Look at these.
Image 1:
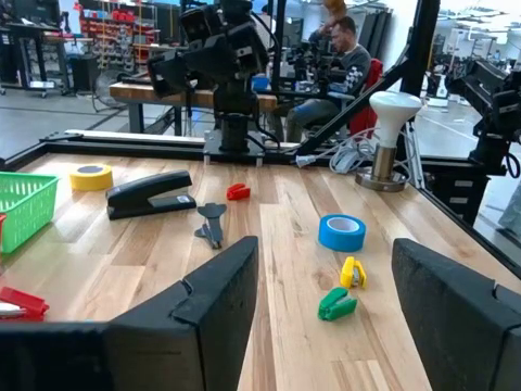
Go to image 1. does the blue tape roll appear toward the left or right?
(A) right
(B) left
(A)
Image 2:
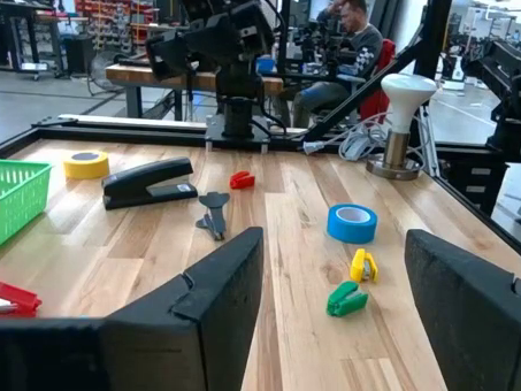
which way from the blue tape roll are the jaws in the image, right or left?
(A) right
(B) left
(B)
